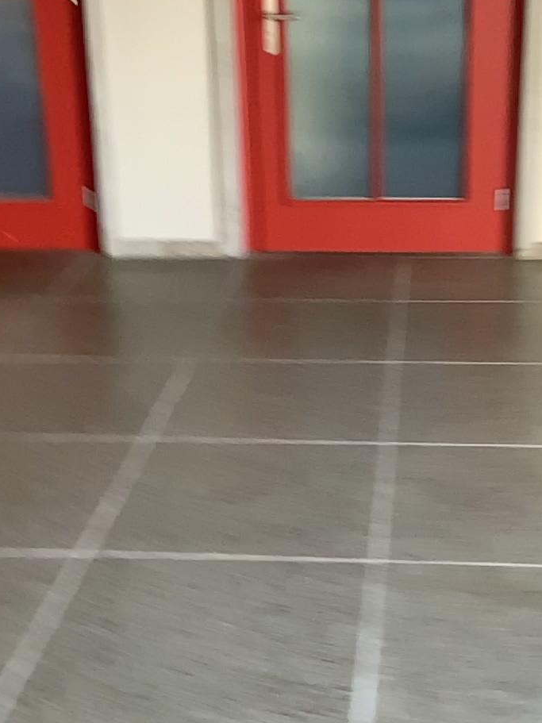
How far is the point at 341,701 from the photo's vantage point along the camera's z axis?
2401mm

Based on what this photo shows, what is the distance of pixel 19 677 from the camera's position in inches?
99.4

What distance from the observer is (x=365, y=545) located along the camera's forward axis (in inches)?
117

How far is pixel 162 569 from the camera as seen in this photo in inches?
114

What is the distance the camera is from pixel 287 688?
2445 millimetres

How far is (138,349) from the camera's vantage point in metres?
4.35

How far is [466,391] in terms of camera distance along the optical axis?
12.7ft

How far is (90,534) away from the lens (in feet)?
10.1

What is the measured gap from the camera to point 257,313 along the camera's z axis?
4.70m
